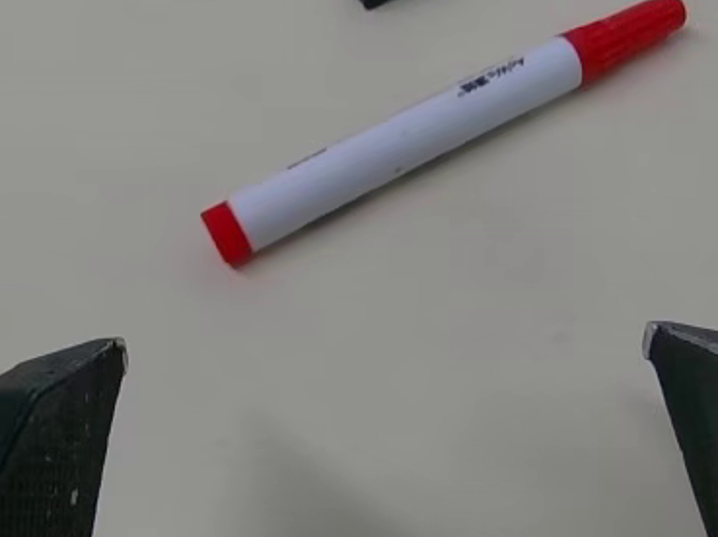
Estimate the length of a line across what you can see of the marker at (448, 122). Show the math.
True size: about 1.3 cm
Endpoints: (435, 97), (460, 145)
Size in pixels = sqrt((460 - 435)^2 + (145 - 97)^2) = 54 px
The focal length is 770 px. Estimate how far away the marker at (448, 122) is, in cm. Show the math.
Distance = focal length * true size / size in pixels = 770 * 1.3 / 54 = 18.5 cm
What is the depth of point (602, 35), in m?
0.183
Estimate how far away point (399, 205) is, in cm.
17.8
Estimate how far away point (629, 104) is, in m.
0.184
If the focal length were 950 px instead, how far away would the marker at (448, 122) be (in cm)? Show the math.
Distance = focal length * true size / size in pixels = 950 * 1.3 / 54 = 22.9 cm
